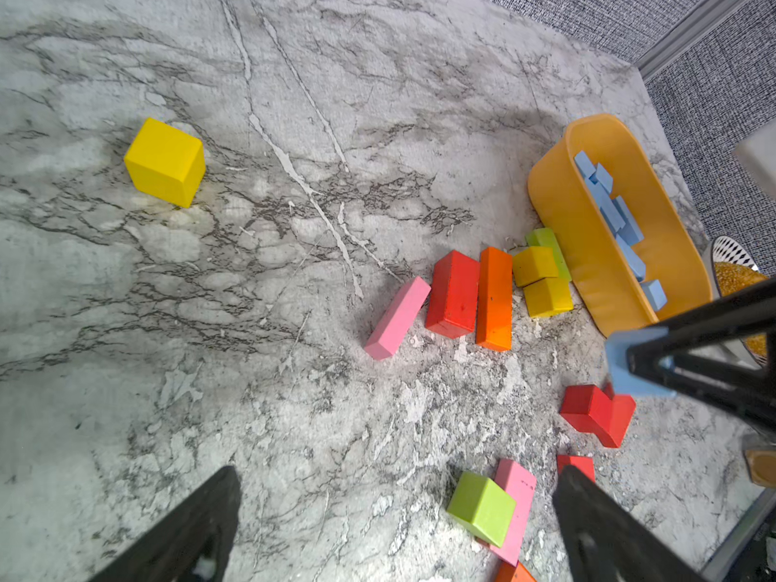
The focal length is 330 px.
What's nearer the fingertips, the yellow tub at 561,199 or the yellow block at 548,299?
The yellow block.
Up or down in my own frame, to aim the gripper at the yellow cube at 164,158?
Up.
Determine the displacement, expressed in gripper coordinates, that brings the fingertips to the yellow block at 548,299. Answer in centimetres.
Right 14.3 centimeters, down 5.0 centimeters, forward 20.3 centimeters.
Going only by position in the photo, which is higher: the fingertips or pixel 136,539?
The fingertips.
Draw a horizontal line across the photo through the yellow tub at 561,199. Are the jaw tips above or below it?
Below.
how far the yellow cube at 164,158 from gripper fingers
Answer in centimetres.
About 19.6 centimeters.
